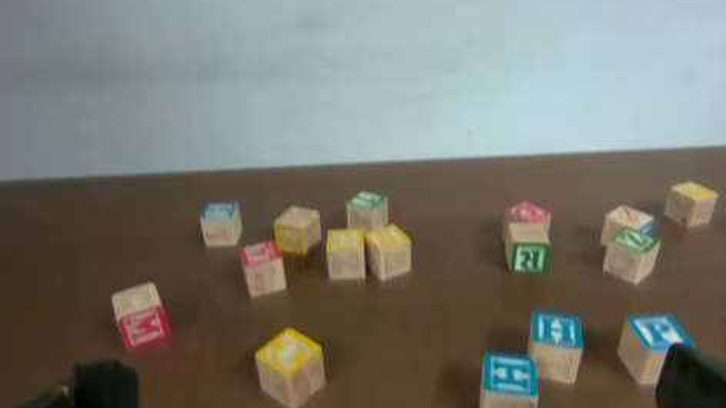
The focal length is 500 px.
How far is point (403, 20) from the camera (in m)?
0.56
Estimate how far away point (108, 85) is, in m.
0.58
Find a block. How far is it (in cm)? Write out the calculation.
Pixel: (291, 354)
Endpoints: (264, 391), (317, 344)
Apparent size = sqrt((317 - 264)**2 + (391 - 344)**2) = 71 px
Real size ~ 4.6 cm
Depth = focal length * real size / apparent size = 500 * 4.6 / 71 = 32.4 cm
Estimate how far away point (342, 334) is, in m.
0.37
